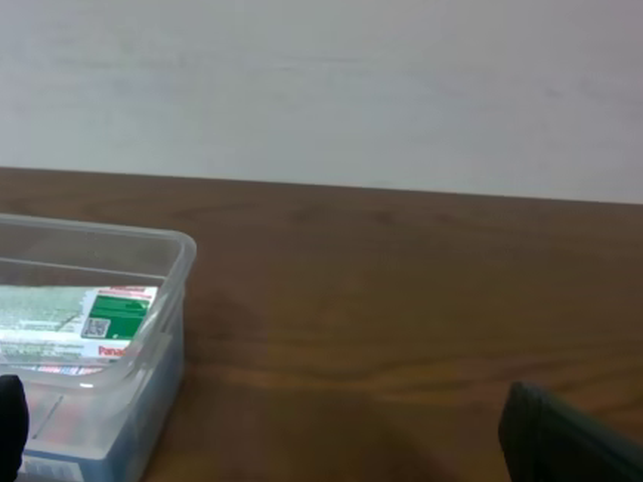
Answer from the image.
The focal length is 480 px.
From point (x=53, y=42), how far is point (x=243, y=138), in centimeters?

24.5cm.

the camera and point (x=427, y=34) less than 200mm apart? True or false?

False.

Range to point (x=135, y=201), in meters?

0.537m.

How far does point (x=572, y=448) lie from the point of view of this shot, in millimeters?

77mm.

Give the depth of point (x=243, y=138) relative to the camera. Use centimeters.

58.3cm.

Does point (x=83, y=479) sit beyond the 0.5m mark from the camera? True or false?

False.

